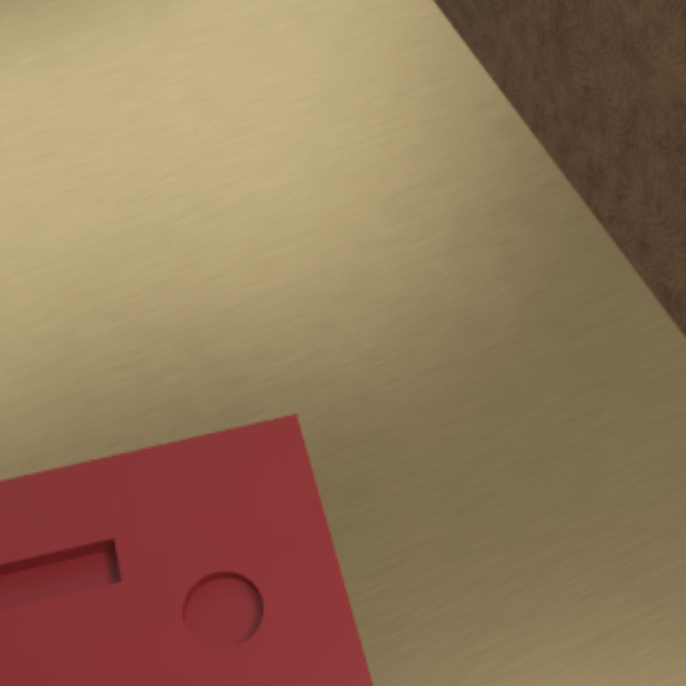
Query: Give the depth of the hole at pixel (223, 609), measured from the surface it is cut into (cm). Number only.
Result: 0.7
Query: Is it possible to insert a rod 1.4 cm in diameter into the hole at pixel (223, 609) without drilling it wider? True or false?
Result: true
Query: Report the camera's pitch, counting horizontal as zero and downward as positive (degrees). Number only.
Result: 57
